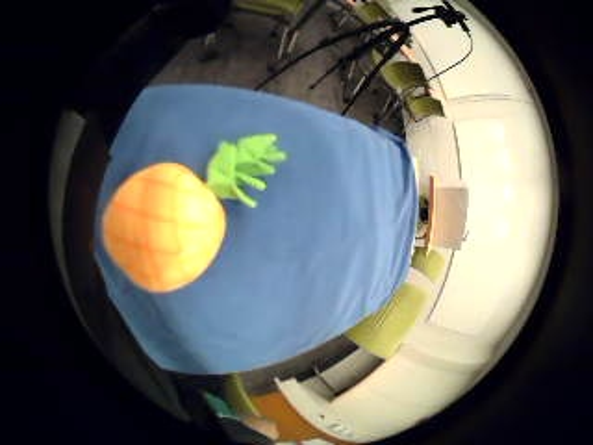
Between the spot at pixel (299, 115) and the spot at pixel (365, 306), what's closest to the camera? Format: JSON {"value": "spot at pixel (299, 115)"}
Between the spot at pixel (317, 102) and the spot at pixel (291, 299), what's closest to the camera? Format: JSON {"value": "spot at pixel (291, 299)"}
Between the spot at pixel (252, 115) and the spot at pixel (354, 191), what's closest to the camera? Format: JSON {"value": "spot at pixel (252, 115)"}
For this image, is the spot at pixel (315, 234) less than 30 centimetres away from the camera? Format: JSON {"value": true}
